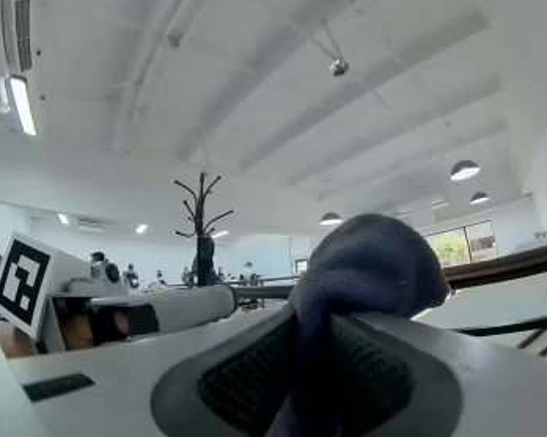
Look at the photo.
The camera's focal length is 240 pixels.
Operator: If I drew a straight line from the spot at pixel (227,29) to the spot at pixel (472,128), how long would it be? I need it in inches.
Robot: 232.7 in
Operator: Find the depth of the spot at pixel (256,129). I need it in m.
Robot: 4.848 m
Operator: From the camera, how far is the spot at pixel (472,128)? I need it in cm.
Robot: 441.4 cm
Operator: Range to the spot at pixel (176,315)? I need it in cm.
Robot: 15.8 cm
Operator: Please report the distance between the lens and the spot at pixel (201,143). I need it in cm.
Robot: 501.2 cm
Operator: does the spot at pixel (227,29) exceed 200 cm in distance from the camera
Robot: yes
